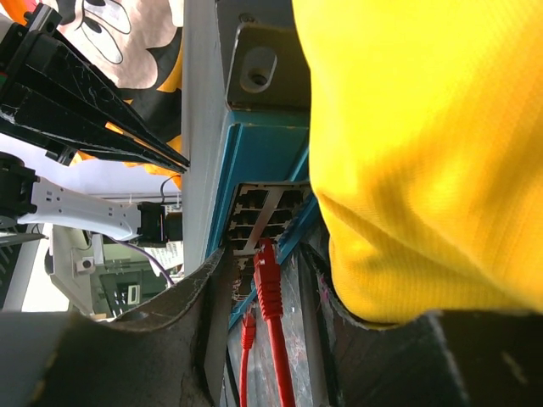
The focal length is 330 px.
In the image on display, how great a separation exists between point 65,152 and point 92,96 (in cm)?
7.2

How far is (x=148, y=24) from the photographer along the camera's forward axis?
0.489 meters

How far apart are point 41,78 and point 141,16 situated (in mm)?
349

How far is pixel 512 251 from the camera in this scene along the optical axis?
0.148 feet

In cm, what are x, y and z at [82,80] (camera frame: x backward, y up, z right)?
(-20.8, 7.8, -11.9)

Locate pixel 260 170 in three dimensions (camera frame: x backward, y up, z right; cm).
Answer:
(-9.7, 1.0, -0.3)

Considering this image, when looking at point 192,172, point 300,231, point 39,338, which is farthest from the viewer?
point 192,172

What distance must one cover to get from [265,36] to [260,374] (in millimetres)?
270

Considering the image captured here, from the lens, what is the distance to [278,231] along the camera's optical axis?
14.3 centimetres

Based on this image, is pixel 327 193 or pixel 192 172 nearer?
pixel 327 193

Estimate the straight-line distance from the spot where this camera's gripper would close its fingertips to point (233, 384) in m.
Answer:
0.308

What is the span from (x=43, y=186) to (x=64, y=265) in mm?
561

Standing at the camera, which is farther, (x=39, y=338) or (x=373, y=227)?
(x=373, y=227)

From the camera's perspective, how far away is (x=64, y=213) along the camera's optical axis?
0.514 meters

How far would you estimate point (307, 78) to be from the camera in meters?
0.074

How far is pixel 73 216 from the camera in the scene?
52.8 cm

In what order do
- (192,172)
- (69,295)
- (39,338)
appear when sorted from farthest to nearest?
1. (69,295)
2. (192,172)
3. (39,338)

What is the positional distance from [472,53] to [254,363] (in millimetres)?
298

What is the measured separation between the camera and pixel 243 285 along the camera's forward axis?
198 mm

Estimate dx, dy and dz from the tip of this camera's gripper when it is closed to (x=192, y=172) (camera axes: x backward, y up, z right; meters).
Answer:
(-0.104, 0.045, -0.057)

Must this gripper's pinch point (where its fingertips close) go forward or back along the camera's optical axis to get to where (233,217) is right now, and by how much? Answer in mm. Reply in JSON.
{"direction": "back", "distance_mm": 27}

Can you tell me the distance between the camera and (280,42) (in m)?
0.066

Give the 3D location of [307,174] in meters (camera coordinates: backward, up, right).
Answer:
(-0.102, 0.009, 0.012)

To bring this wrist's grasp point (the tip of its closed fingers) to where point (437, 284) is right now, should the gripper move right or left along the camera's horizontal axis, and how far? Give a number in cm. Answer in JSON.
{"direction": "right", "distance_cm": 3.0}

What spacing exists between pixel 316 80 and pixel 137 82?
0.576 m

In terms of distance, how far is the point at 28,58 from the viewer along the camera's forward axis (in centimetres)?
18.3

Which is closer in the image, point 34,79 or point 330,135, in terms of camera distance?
point 330,135
